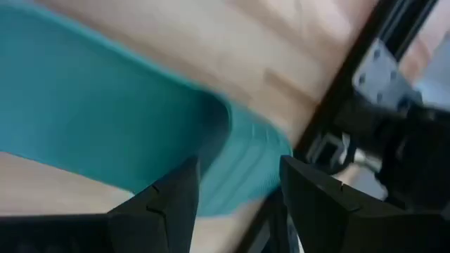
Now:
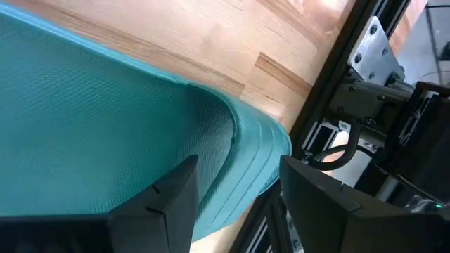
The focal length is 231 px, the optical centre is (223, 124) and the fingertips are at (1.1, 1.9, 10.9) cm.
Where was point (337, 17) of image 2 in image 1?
[342, 41]
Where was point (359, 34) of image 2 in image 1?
[361, 58]
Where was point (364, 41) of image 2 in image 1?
[367, 64]
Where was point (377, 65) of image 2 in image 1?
[385, 86]
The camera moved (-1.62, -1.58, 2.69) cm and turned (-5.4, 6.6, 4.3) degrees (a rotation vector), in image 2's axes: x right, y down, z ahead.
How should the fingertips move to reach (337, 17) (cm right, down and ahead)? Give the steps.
In image 1: (342, 41)
Lens distortion: small
Corrected for the turn = (342, 41) rotated by (5.4, -6.6, -4.3) degrees = (307, 13)
Parallax in x = 307 − 337 = -30 px
Pixels from centre = 307 − 223 = 84 px
Depth = (focal length × move right − pixels from centre × move ahead) ÷ parallax = (231 × (-1.62) − 84 × 2.69) ÷ (-30) = (-374.22 − 225.96) ÷ (-30) = -600.18 ÷ (-30) = 20.0 cm
Right of the camera ≈ 10.0 cm
Down from the camera ≈ -9.4 cm
Offset = (right, down, depth) − fingertips = (10.0, -9.4, 20.0) − (1.1, 1.9, 10.9) = (8.9, -11.3, 9.1) cm
If I closed now, would that point be between the fingertips? no
